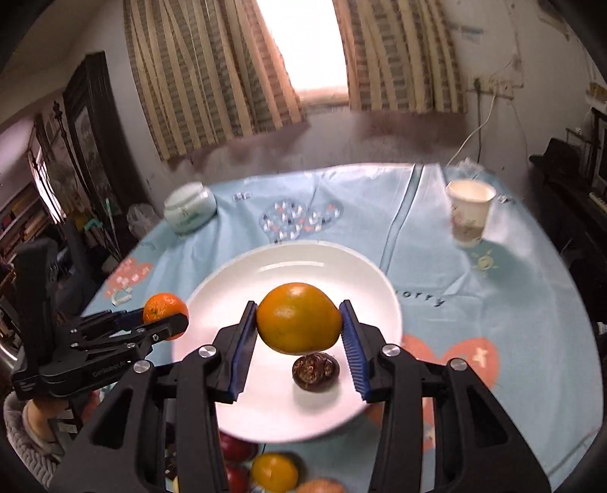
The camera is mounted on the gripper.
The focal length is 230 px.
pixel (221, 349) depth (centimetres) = 7.7
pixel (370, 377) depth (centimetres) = 6.4
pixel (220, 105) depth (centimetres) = 83.4
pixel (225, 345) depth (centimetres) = 8.0
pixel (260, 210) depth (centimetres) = 49.2
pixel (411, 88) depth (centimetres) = 58.7
